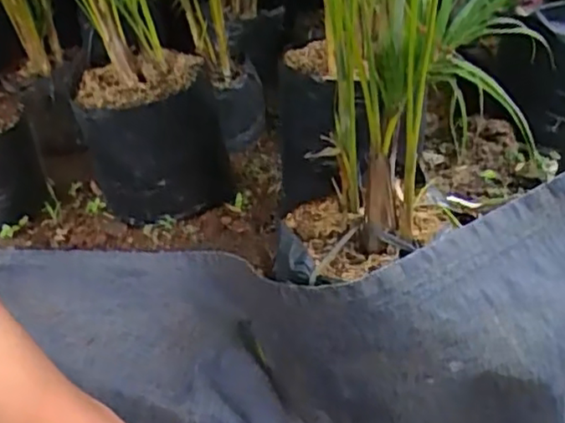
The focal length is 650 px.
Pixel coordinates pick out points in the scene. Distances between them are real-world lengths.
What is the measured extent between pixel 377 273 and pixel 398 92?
0.141m

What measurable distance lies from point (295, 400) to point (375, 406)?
11.8 centimetres

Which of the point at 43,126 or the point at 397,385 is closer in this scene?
the point at 397,385

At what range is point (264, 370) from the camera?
662 millimetres

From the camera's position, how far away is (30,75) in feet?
4.691

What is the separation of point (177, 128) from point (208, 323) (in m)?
0.328

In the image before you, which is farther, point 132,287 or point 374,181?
point 132,287

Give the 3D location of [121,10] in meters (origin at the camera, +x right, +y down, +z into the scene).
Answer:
(-0.238, -0.298, 0.965)

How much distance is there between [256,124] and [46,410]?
44.32 inches

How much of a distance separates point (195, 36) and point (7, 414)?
1247mm

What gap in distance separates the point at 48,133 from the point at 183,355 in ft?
2.899

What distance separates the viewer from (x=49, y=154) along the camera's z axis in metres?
1.409

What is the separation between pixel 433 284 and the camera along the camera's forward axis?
499 millimetres

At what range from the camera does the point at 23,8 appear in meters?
1.332

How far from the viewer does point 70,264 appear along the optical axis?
87.7 cm

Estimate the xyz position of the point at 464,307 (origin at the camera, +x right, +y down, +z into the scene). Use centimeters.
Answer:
(14.1, 7.5, 50.2)

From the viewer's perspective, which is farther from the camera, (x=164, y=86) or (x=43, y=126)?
(x=43, y=126)

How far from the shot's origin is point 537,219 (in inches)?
21.59

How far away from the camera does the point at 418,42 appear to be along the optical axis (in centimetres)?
46.7

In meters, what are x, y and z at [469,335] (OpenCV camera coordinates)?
(0.144, 0.096, 0.497)

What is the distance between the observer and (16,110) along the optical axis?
3.739 ft

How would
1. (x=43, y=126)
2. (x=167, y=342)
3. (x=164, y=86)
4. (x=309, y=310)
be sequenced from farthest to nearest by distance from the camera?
(x=43, y=126)
(x=164, y=86)
(x=167, y=342)
(x=309, y=310)

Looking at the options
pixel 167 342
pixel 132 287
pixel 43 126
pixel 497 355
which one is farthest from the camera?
pixel 43 126
